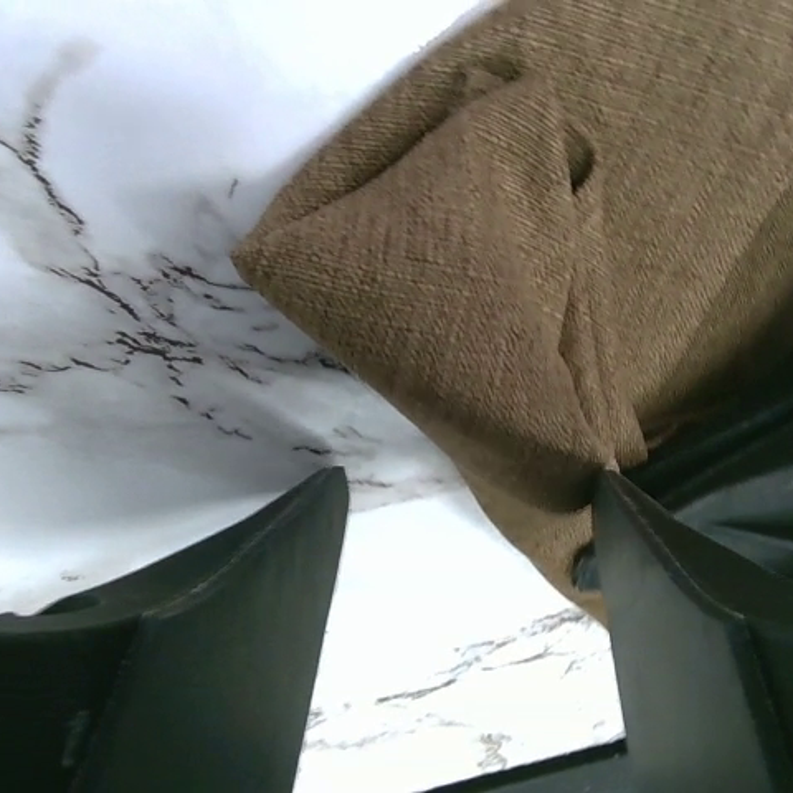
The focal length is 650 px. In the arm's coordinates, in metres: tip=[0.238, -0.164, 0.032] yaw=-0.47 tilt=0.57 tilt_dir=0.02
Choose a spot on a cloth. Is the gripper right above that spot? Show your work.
Cloth: at (587, 222)
Going straight down, the gripper lands at: (456, 471)
Gap right in the picture ≈ 0.035 m
Gap up in the picture ≈ 0.053 m
Picture right, in the arm's axes = (cos(yaw), sin(yaw)) = (cos(-0.47), sin(-0.47)) = (0.892, -0.453)
Picture up, in the arm's axes = (-sin(yaw), cos(yaw)) = (0.453, 0.892)
Move = gap right × picture right + gap up × picture up = 0.035 × (0.892, -0.453) + 0.053 × (0.453, 0.892) = (0.055, 0.031) m
New position = tip + move = (0.238, -0.164) + (0.055, 0.031) = (0.293, -0.133) m
Distance to move = √(0.055² + 0.031²) = 0.063 m
Lined up (within 0.02 m)? 0.063 ≥ 0.02, so no
